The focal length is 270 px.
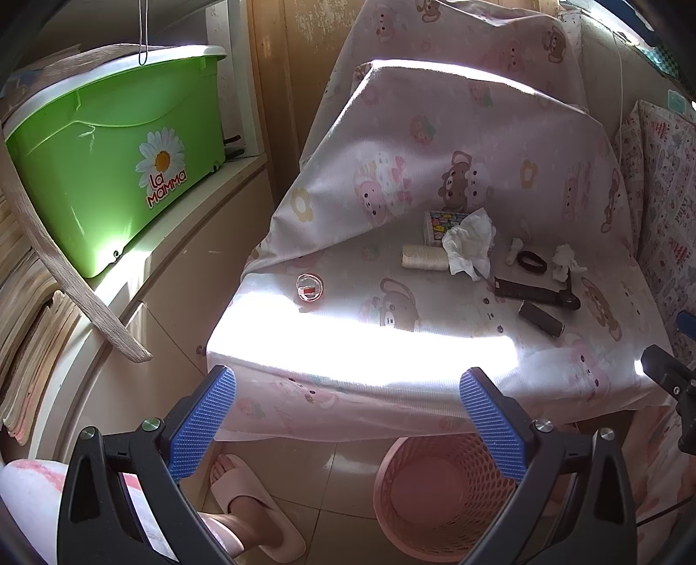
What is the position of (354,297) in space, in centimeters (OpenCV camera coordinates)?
(0.7, 0.7, 24.3)

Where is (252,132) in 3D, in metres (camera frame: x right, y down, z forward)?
(-0.204, -0.343, 0.485)

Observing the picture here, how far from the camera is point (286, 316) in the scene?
9.08 inches

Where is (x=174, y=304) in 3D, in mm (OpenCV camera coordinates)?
(-262, 22, 347)

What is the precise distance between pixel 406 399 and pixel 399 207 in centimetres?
20.0

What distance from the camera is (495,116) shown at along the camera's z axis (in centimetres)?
20.0

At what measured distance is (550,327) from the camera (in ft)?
0.631

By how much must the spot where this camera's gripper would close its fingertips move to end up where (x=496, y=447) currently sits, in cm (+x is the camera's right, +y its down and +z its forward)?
(5.1, 1.8, -6.2)

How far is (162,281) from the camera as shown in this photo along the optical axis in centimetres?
31.6

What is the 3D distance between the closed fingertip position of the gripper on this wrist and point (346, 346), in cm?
7.7

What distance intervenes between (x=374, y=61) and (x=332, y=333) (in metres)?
0.285

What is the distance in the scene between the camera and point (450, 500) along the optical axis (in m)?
0.394

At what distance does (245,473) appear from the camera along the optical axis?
0.433 metres

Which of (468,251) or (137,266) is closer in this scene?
(468,251)

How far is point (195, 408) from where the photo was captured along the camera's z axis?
0.244ft

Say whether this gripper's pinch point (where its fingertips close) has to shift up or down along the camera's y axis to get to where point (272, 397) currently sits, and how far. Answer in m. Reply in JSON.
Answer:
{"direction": "down", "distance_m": 0.066}

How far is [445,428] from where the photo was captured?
205mm

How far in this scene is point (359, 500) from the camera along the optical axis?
425mm

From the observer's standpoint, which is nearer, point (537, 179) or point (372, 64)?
point (372, 64)

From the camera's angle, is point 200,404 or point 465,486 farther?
point 465,486

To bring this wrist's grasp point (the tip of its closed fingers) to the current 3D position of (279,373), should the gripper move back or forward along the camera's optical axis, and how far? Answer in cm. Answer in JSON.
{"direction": "forward", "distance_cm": 6.7}

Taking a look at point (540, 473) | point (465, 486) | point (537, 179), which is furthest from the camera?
point (465, 486)

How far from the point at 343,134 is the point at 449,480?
0.625 meters

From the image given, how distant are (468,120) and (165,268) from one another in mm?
423

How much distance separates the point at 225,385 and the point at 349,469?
51.3cm

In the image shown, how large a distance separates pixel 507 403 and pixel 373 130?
245 mm

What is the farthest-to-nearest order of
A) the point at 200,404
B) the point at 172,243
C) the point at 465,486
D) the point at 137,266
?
the point at 465,486, the point at 172,243, the point at 137,266, the point at 200,404
